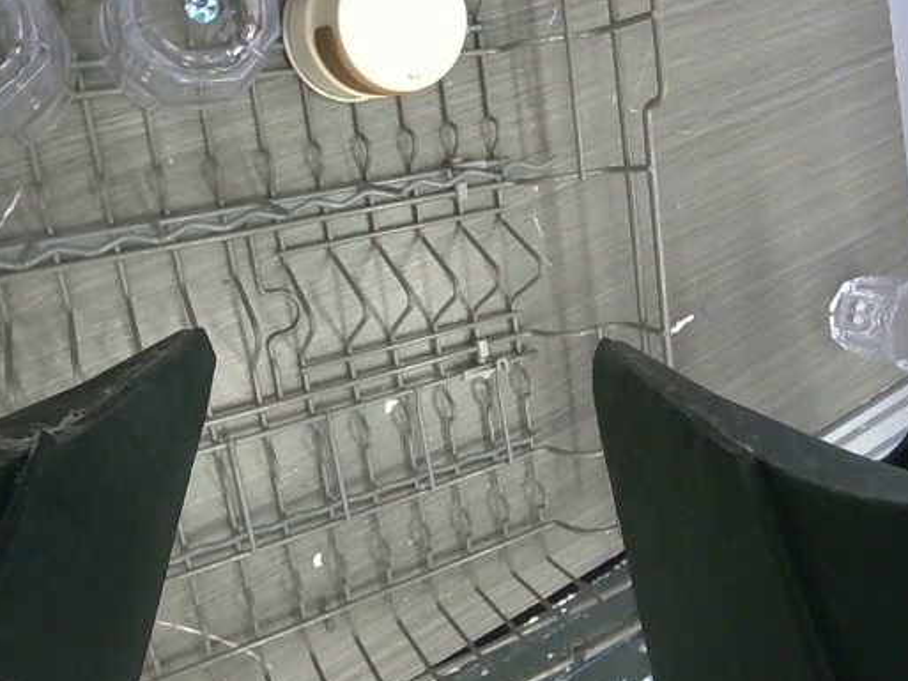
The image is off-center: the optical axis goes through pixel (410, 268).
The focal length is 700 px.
Prompt: camera frame (x right, y down, z forward): where is the tan-brown opaque cup relative to the fingertip point, in mm?
Response: -15, -129, 162

